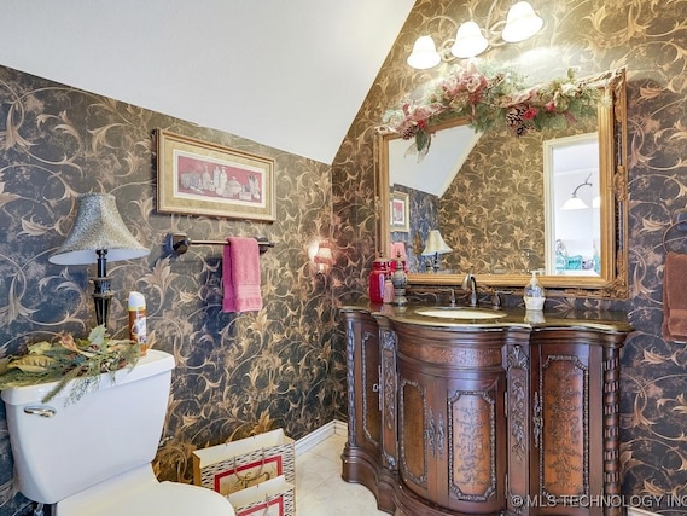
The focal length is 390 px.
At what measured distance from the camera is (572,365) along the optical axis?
1566 mm

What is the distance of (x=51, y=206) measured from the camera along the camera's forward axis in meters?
1.44

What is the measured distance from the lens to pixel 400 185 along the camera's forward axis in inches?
93.1

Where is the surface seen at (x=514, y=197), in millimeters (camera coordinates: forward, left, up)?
(1996, -878, 309)

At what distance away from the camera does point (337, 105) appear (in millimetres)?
2397

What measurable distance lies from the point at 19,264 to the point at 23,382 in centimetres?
43

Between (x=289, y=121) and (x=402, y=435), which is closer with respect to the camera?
(x=402, y=435)

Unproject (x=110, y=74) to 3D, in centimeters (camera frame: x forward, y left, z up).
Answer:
(154, 91, 72)

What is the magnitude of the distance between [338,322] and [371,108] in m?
1.41

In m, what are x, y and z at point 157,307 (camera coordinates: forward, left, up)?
(1.73, 0.82, -0.22)

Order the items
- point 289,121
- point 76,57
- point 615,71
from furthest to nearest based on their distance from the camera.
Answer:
point 289,121 > point 615,71 > point 76,57

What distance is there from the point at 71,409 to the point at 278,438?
1.06 m

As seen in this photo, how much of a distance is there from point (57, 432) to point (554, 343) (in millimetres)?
1796

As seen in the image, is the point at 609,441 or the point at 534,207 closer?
the point at 609,441

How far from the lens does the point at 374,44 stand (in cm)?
231

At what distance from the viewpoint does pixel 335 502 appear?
1.96 metres

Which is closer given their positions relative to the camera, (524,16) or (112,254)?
(112,254)

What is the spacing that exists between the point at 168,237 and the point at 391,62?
1.69 metres

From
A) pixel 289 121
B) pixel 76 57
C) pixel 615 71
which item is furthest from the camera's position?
pixel 289 121

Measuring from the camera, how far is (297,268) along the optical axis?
2406 mm

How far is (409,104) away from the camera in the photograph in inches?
86.0

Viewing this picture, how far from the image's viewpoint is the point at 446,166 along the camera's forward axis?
220cm

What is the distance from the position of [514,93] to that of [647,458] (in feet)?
5.68
